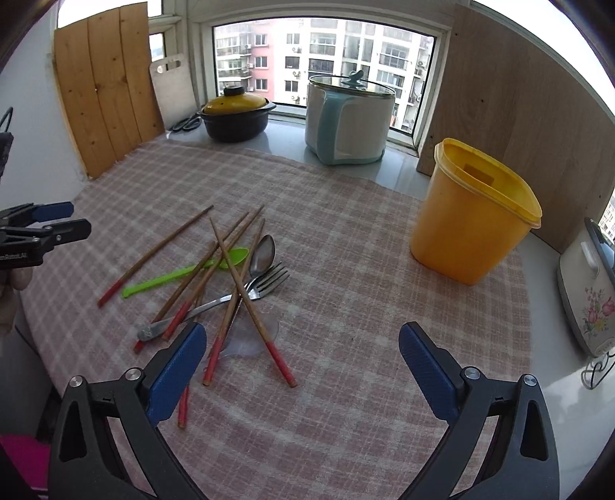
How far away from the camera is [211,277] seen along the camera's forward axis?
10.16 inches

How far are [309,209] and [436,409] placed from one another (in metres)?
0.301

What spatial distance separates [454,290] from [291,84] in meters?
0.640

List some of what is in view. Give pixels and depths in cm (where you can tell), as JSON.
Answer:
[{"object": "floral appliance", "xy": [588, 292]}, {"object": "yellow container", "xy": [469, 223], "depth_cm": 19.8}]

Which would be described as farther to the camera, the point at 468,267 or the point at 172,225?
the point at 172,225

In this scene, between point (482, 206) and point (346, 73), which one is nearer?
point (482, 206)

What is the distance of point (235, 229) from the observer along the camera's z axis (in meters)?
0.305

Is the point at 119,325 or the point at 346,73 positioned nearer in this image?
the point at 119,325

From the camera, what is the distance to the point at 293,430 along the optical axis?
0.540 feet

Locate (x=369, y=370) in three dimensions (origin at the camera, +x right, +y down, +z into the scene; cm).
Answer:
(6.4, 10.9, 20.2)

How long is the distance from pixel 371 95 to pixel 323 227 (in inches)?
9.44

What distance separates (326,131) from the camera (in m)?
0.336

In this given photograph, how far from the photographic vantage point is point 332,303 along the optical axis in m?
0.247

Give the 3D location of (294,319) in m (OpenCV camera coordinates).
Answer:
(-0.009, 0.064, 0.233)

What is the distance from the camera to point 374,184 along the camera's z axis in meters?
0.383

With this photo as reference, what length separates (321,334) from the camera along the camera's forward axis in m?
0.225

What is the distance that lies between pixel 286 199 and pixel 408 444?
0.348 metres

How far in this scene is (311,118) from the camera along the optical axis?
1.298 feet
